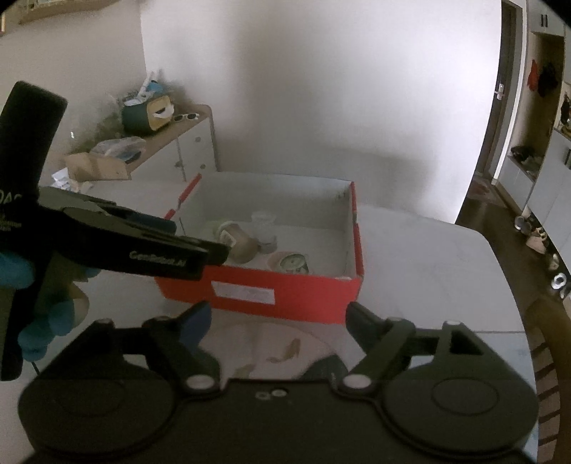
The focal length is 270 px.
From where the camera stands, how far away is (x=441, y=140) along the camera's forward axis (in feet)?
3.060

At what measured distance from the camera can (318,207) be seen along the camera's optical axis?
45.5cm

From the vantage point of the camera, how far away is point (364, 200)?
4.064 feet

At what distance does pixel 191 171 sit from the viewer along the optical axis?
3.413 feet

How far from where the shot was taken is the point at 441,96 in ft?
2.658

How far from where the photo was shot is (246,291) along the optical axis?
0.314 metres

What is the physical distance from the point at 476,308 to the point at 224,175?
48.6 cm

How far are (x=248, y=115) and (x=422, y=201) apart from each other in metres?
0.914

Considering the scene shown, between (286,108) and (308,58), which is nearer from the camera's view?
(308,58)

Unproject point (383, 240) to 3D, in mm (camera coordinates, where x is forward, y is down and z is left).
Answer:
(461, -5, -187)

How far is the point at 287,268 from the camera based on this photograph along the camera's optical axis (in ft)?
1.244

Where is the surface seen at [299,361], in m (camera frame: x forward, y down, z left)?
(0.304, 0.146, -0.024)

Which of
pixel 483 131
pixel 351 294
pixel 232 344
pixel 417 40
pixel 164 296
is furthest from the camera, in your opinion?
pixel 483 131

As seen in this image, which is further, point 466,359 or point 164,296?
point 164,296

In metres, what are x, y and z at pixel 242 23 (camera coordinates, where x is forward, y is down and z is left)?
(0.797, -0.893, 0.155)

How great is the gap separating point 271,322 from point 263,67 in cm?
101.2

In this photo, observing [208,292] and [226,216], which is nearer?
[208,292]

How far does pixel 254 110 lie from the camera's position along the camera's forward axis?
106.3 cm

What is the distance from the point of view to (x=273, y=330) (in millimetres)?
339

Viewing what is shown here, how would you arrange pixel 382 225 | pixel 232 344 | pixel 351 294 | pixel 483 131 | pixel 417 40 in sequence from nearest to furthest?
pixel 351 294 < pixel 232 344 < pixel 382 225 < pixel 417 40 < pixel 483 131

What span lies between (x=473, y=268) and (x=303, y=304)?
0.344 metres

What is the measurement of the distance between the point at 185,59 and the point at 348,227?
111.0 cm

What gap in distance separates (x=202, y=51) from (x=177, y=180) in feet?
1.973
